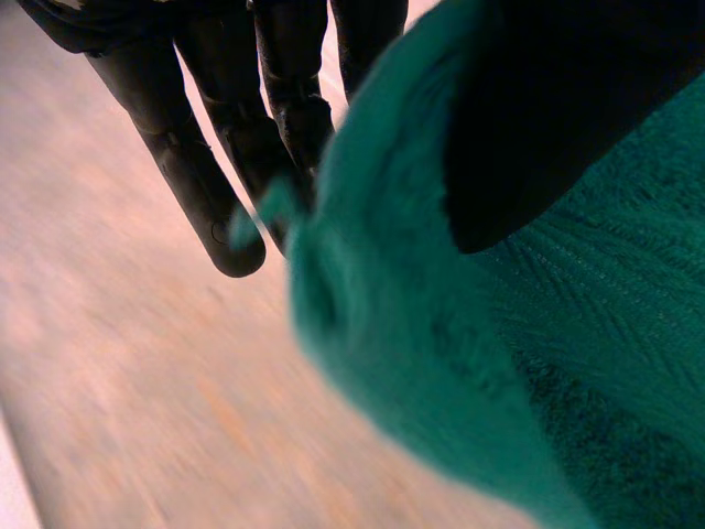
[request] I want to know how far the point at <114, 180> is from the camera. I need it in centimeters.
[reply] 71.5
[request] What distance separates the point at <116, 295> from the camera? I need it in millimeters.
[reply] 608
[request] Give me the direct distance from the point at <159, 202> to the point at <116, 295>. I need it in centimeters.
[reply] 16.2
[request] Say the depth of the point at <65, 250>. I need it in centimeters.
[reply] 65.9
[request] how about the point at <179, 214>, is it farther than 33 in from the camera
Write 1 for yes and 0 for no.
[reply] 0
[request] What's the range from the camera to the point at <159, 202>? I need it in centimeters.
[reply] 67.8
